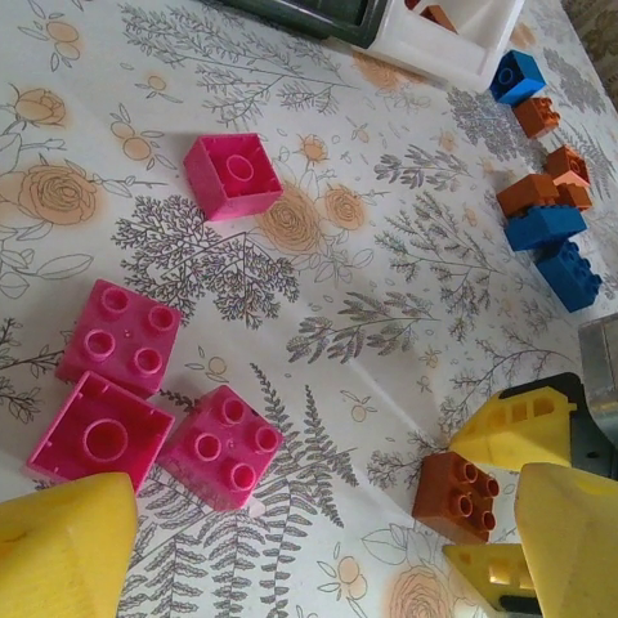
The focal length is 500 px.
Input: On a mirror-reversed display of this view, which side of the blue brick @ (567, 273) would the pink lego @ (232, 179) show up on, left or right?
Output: Right
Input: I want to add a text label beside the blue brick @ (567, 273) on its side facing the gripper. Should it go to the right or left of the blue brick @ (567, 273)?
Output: Left
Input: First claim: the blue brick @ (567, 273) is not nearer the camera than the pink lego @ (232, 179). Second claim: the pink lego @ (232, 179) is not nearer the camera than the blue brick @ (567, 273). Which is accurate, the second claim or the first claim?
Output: The first claim
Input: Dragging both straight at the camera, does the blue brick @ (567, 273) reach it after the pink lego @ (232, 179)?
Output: Yes
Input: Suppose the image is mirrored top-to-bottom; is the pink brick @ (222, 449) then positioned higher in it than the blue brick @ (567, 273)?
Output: Yes
